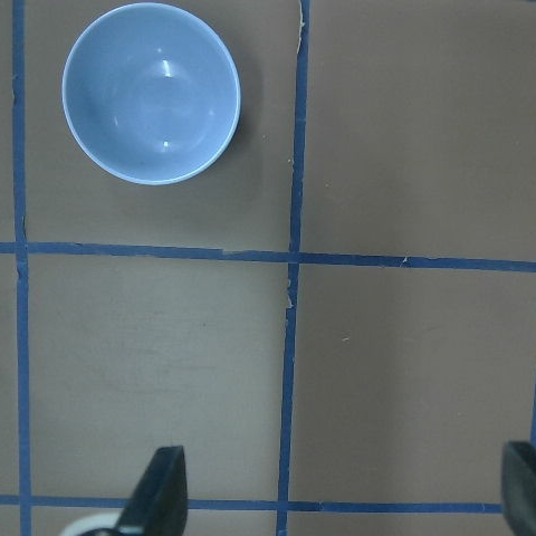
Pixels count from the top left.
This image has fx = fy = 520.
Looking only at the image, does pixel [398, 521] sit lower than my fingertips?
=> Yes.
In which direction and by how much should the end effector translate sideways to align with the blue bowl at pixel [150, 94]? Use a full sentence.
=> Measured left/right from the fingertips, the blue bowl sits 14.2 centimetres left.
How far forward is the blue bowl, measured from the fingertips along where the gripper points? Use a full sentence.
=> The approach-axis offset between the TCP and the blue bowl is 30.0 centimetres.
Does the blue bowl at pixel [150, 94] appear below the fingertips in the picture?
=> No.
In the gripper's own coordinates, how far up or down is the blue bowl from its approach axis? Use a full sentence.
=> Aligning the fingers with the blue bowl, as seen in the wrist camera, takes a vertical move of 17.4 centimetres up.
